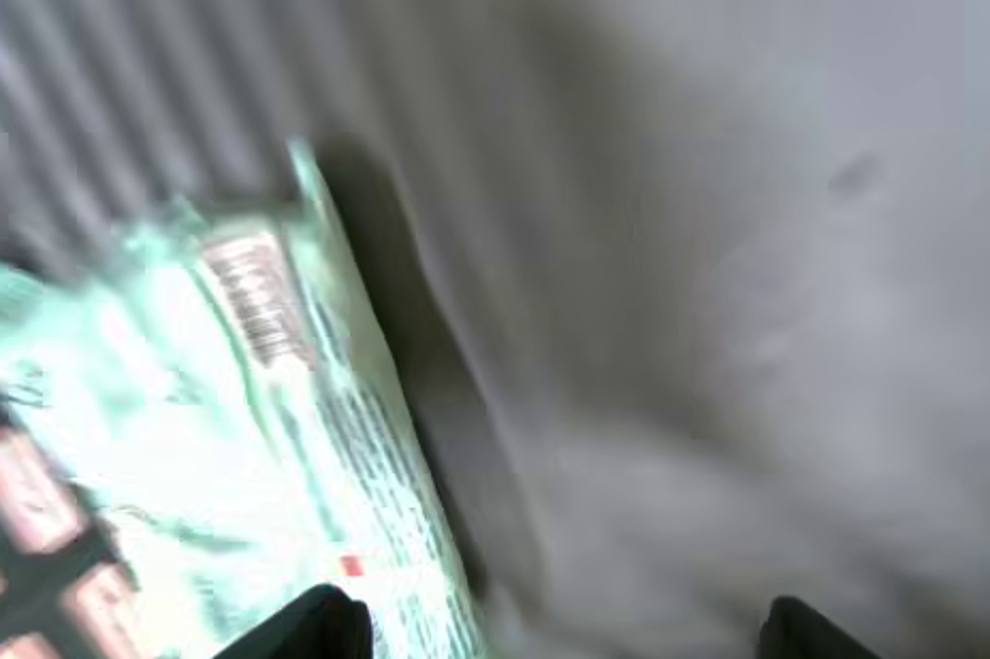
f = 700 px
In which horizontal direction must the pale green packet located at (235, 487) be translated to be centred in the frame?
Right
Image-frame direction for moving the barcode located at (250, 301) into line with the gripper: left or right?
Right
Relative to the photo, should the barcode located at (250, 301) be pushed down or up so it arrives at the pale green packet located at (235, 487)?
Down
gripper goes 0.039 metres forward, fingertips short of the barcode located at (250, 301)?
Yes
